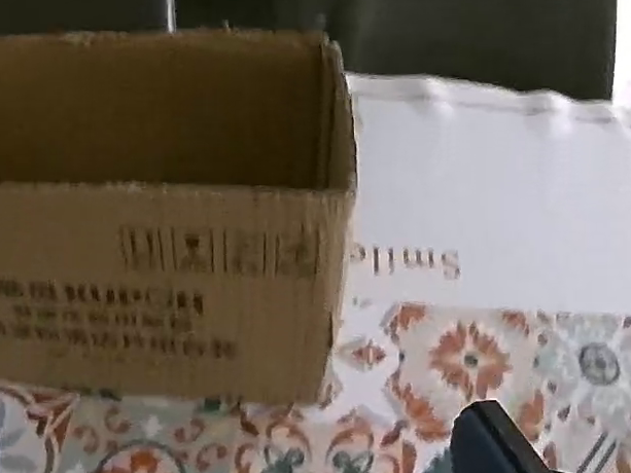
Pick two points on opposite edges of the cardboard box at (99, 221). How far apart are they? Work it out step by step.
Real span ≈ 20.5 cm
Opposite edges: (90, 386), (111, 34)
Span in the image = √((111 - 90)² + (386 - 34)²) = 353 px
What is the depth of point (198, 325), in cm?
30.0
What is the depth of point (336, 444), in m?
0.33
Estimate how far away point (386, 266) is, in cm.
42.5
